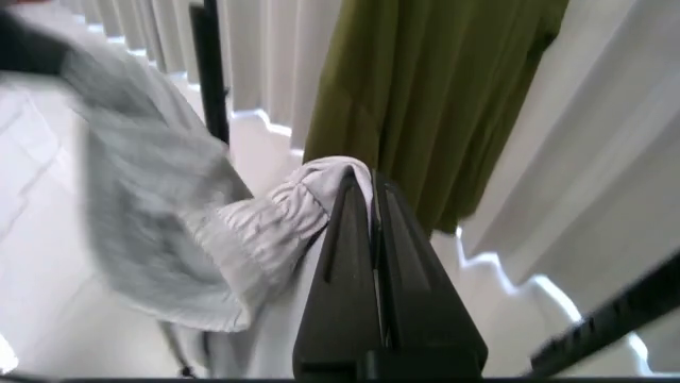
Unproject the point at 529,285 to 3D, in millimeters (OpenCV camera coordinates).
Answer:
(648, 321, 1161)

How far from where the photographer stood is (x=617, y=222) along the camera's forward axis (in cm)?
89.8

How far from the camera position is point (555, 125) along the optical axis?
2.876 ft

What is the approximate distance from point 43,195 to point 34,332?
51.3 cm

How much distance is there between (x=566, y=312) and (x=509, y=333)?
0.835 feet

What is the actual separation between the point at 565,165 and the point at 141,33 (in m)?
1.979

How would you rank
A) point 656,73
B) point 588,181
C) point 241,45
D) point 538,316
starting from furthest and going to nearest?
point 241,45, point 538,316, point 588,181, point 656,73

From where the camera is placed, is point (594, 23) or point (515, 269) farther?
point (515, 269)

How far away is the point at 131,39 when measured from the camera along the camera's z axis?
184.2cm

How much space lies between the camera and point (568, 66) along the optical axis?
800mm

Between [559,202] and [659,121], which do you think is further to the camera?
[559,202]

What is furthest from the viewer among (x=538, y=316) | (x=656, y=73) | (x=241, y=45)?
(x=241, y=45)

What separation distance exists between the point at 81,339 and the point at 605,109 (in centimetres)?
139.3

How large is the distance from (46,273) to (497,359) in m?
1.313

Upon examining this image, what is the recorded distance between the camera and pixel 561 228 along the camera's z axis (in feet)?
3.263

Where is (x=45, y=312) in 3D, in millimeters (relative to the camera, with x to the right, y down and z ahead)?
(-777, 319, 891)

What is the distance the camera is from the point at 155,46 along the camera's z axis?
5.726ft

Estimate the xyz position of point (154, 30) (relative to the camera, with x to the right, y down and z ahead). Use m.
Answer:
(-0.920, -0.802, 1.691)

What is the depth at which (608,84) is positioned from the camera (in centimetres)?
77.0

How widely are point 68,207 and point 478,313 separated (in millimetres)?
1379

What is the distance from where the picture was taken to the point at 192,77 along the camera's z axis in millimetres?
1731

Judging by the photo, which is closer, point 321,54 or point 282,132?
point 321,54

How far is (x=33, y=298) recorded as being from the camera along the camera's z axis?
914mm
